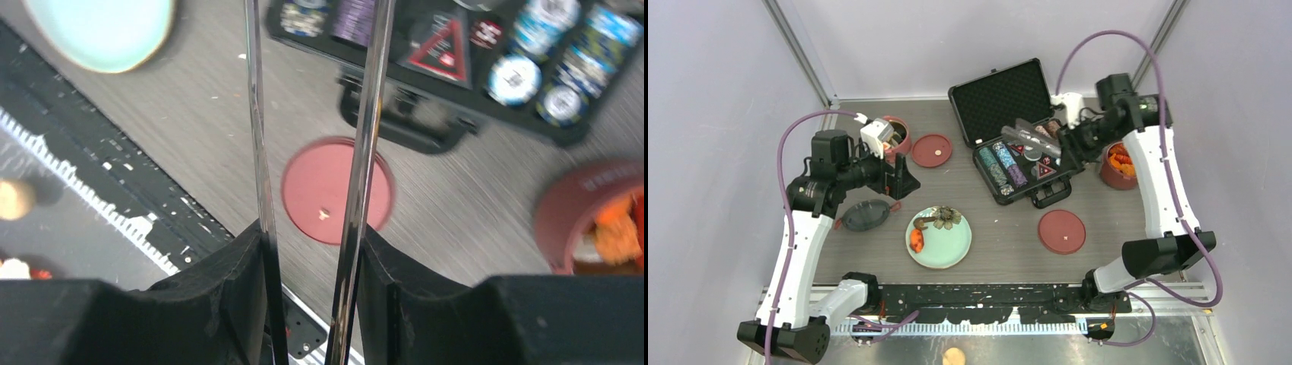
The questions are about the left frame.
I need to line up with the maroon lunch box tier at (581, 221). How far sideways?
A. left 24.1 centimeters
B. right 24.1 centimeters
B
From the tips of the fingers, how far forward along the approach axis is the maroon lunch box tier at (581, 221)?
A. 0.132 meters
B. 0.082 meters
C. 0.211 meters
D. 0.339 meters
B
